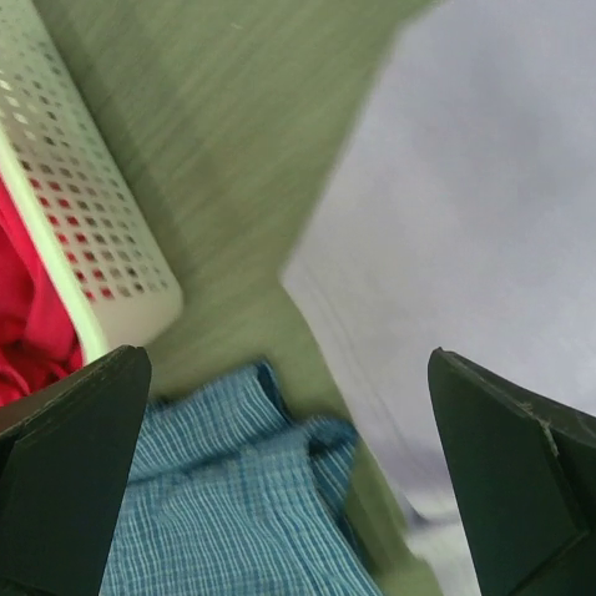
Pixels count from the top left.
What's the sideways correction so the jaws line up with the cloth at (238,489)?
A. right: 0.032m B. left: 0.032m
B

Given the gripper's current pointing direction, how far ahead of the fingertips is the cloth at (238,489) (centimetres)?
1.7cm

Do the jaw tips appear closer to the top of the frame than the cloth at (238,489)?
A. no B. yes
B

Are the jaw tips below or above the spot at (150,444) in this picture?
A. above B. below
A

